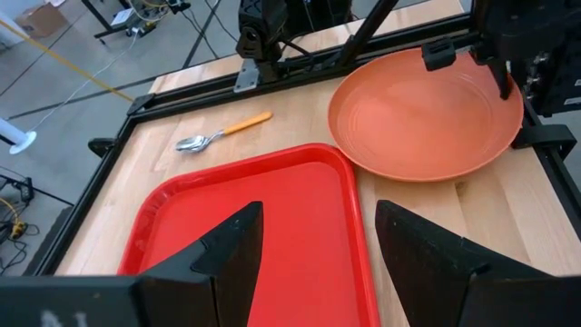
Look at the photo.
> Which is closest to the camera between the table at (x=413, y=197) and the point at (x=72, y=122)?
the table at (x=413, y=197)
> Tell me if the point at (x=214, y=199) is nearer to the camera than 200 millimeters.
no
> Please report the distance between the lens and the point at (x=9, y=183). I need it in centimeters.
roughly 259.0 centimeters
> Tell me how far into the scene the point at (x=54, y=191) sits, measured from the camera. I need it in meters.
roughly 2.358 meters
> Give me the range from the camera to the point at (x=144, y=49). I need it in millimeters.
roughly 3463 millimeters
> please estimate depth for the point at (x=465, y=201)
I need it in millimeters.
roughly 336 millimeters
